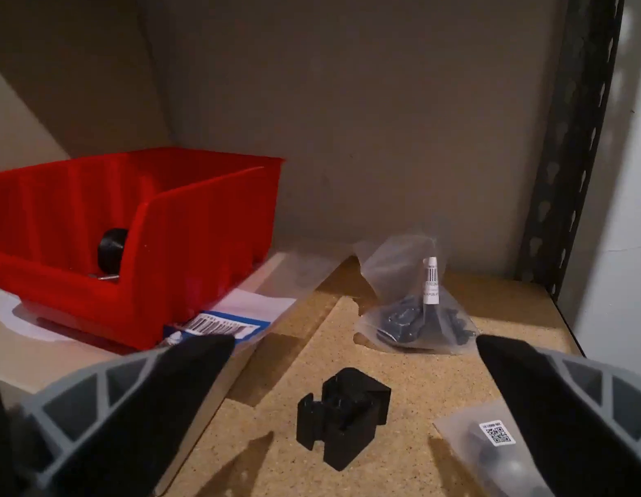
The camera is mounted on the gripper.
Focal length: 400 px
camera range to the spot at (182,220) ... 18.0 centimeters
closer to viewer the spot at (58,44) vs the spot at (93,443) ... The spot at (93,443)
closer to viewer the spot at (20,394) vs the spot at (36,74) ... The spot at (20,394)
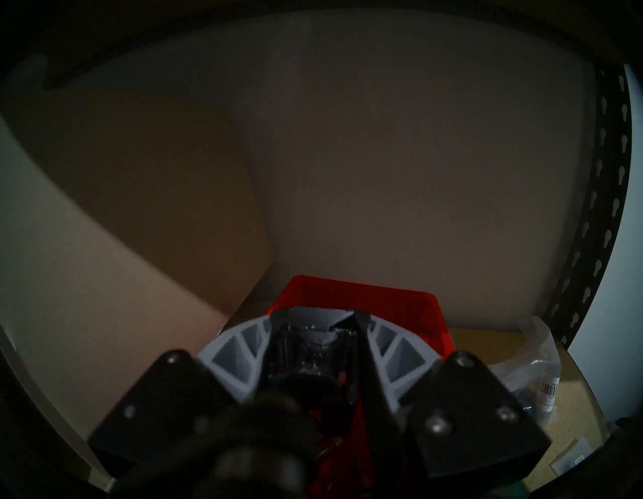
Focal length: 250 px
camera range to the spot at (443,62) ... 21.4 centimeters
